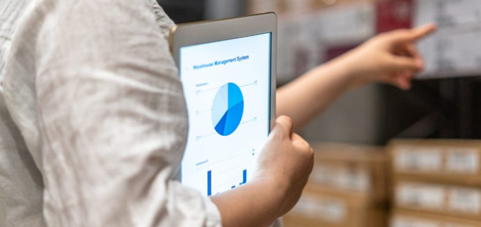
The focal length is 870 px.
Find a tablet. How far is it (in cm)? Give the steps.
Pixel: (226, 98)
Endpoints: (218, 192), (232, 19)
Apparent size = √((232 - 218)² + (192 - 19)²) = 174 px
Physical size ≈ 20.5 cm
Distance from the camera = focal length × physical size / apparent size = 870 × 20.5 / 174 = 102.5 cm
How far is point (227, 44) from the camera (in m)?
1.008
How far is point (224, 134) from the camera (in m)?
1.026
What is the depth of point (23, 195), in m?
0.961
